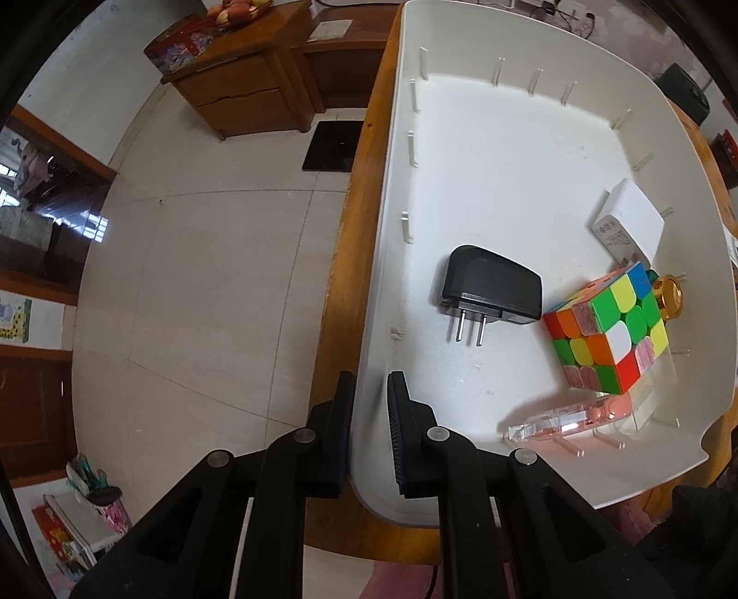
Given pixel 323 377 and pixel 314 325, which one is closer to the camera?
pixel 323 377

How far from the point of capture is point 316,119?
97.2 cm

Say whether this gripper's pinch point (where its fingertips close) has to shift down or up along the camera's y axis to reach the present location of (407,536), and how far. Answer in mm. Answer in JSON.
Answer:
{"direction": "down", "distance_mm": 122}

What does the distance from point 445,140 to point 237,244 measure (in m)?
0.924

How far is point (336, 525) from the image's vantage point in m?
0.153

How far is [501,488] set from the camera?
6.1cm

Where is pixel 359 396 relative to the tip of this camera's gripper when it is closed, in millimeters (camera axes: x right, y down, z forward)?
(-4, -5, -37)

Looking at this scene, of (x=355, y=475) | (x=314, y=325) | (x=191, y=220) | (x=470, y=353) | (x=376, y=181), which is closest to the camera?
(x=355, y=475)

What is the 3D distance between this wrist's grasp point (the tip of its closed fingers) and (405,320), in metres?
0.050

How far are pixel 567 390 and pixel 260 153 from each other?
123.1 centimetres

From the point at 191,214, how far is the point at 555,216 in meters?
1.253

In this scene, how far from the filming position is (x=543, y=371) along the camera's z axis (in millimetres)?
152

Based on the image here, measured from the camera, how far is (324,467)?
6.7cm

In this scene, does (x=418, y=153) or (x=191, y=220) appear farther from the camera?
(x=191, y=220)

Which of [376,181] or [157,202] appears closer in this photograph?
[376,181]

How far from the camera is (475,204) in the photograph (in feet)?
0.568

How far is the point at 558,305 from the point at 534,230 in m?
0.054

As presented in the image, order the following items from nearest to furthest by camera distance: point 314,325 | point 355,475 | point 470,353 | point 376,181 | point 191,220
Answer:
1. point 355,475
2. point 470,353
3. point 376,181
4. point 314,325
5. point 191,220

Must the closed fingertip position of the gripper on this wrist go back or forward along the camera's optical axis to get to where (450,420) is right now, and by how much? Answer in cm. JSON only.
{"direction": "forward", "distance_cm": 2.4}

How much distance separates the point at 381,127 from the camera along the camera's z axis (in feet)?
0.620

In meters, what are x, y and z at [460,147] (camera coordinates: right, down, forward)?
(0.068, -0.122, 0.181)

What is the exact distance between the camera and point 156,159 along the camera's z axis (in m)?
1.087

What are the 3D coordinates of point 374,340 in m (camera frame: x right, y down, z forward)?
(0.001, 0.012, 0.105)

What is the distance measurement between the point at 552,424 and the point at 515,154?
19.3 centimetres

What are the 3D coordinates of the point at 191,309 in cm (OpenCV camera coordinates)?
(-67.5, 0.6, 91.5)

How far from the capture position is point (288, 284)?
88.3 centimetres

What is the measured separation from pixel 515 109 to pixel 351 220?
0.187 meters
